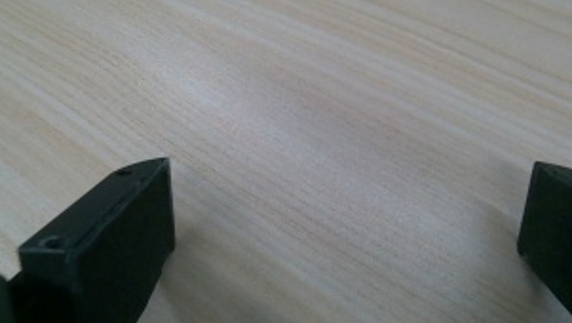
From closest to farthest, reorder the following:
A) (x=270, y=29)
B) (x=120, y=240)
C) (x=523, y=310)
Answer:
(x=120, y=240) < (x=523, y=310) < (x=270, y=29)

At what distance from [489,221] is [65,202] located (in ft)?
0.357

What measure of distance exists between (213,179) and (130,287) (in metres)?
0.044

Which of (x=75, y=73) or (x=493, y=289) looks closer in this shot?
(x=493, y=289)

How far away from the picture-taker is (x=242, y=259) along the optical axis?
101 mm

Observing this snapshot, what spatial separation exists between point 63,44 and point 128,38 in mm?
21

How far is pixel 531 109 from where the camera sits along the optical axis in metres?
0.116

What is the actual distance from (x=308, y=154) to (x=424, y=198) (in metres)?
0.033

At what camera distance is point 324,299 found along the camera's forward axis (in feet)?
0.316

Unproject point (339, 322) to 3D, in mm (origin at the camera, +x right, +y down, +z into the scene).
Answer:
(12, 36, 94)

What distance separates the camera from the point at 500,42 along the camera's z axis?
0.419 feet

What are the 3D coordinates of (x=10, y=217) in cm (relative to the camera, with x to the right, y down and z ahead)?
(-7.0, 1.4, 10.9)

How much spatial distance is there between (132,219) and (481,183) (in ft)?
0.281

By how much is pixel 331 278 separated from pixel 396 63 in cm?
6.8

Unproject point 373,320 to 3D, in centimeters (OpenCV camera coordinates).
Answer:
(2.0, 3.6, 9.4)

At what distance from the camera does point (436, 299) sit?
9.5 centimetres

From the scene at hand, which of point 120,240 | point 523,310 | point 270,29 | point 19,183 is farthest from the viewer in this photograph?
point 270,29

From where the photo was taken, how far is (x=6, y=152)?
0.117m

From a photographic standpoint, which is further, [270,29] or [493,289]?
[270,29]

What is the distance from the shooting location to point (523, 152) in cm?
11.0

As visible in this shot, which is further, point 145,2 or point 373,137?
point 145,2

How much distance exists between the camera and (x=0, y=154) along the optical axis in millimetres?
117

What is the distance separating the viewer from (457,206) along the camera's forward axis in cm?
10.4
